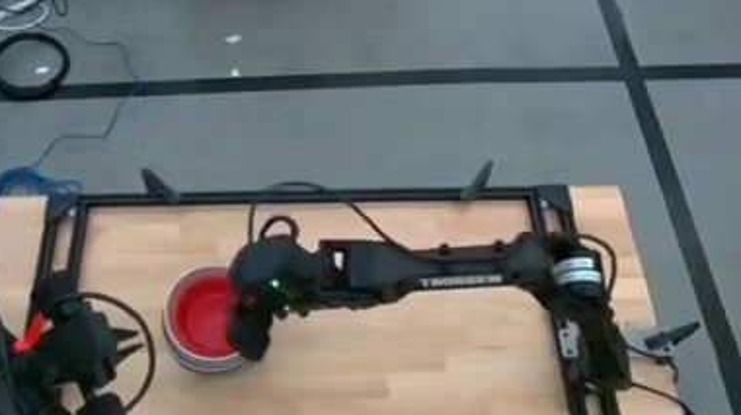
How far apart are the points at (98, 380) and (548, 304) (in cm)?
50.9
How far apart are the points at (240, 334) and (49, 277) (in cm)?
24.1
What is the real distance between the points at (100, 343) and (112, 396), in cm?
7.5
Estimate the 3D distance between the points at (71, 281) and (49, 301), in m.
0.031
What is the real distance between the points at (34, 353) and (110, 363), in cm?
8.4
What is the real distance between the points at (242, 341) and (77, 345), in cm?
23.1
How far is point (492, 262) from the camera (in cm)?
69.6
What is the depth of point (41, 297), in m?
0.690
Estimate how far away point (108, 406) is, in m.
0.654
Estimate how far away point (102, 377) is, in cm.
67.4
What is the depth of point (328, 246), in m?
0.760
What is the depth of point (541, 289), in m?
0.701
